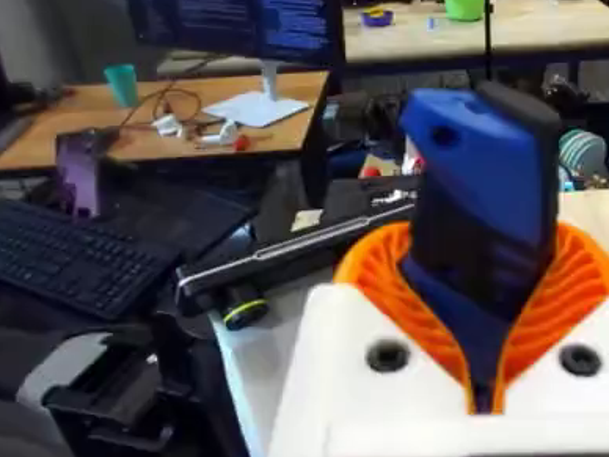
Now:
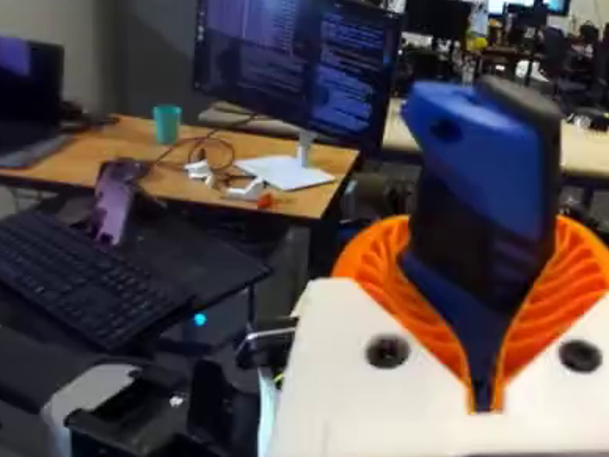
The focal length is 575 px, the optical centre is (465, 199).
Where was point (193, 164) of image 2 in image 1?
[160, 120]
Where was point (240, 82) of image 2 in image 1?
[183, 23]
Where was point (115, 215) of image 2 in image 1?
[86, 188]
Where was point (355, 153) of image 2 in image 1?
[324, 74]
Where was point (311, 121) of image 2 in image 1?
[268, 49]
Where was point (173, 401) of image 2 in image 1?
[150, 359]
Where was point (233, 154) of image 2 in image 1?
[198, 102]
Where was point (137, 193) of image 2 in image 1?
[102, 162]
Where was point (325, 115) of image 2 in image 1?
[281, 40]
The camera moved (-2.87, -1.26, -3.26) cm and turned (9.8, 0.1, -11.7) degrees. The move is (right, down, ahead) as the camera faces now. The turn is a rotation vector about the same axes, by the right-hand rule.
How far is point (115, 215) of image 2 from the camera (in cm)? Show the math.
Same point in image 1: (86, 188)
Lens distortion: small
Corrected for the turn = (86, 188) rotated by (-9.8, -0.1, 11.7) degrees = (85, 209)
Parallax in x = 85 - 115 = -30 px
Pixels from centre = 85 - 465 = -380 px
Depth = (focal length × move right - pixels from centre × move ahead) / parallax = (575 × (-2.87) - (-380) × (-3.26)) / (-30) = (-1650.25 - 1238.8) / (-30) = -2889.05 / (-30) = 96.3 cm
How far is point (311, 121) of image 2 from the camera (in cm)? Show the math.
Same point in image 1: (268, 49)
Lens distortion: small
Corrected for the turn = (268, 49) rotated by (-9.8, -0.1, 11.7) degrees = (297, 115)
Parallax in x = 297 - 311 = -14 px
Pixels from centre = 297 - 465 = -168 px
Depth = (focal length × move right - pixels from centre × move ahead) / parallax = (575 × (-2.87) - (-168) × (-3.26)) / (-14) = (-1650.25 - 547.68) / (-14) = -2197.93 / (-14) = 157.0 cm
